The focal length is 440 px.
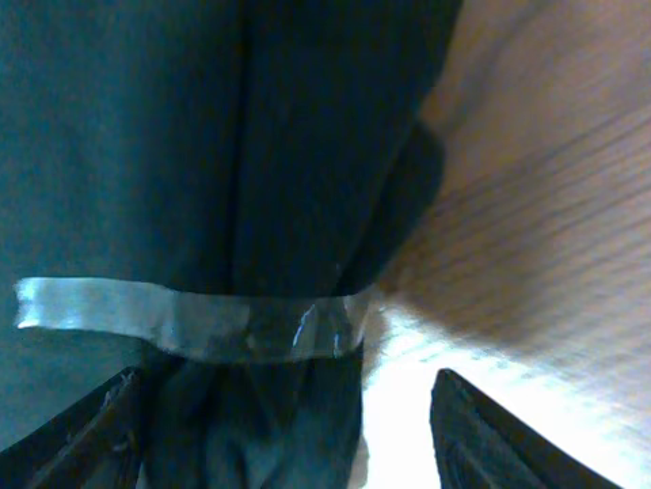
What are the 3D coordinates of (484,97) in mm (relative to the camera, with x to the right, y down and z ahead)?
(36, -34, 103)

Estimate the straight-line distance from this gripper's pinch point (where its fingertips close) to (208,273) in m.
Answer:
0.034

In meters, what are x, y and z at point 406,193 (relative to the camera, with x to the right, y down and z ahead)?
(0.019, -0.012, 0.108)

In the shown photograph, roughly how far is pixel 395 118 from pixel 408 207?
2.1cm

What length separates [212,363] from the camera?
0.318 feet

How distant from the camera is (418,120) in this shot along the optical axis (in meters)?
0.107

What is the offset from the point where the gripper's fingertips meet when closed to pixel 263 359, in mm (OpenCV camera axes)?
(-6, -9, 3)

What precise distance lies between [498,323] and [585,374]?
22 mm

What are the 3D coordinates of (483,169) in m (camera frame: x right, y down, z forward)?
(0.037, -0.018, 0.106)

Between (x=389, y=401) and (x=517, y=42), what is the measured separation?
93 millimetres

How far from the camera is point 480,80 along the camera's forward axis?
10.3 cm

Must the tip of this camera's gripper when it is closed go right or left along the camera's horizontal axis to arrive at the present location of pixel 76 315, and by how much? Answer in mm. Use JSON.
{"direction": "left", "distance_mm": 59}

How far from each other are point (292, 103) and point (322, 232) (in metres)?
0.029

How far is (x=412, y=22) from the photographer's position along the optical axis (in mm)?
100

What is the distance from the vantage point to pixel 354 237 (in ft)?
0.337

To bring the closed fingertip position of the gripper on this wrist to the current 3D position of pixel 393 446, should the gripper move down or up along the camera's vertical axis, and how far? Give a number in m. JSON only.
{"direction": "down", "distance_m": 0.021}

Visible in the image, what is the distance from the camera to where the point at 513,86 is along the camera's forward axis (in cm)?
10.2

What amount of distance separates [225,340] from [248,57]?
2.49 inches

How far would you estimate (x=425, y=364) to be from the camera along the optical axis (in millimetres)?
117

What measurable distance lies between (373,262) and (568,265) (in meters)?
0.044

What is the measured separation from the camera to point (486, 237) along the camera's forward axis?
10.8 centimetres

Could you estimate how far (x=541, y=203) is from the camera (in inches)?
4.11
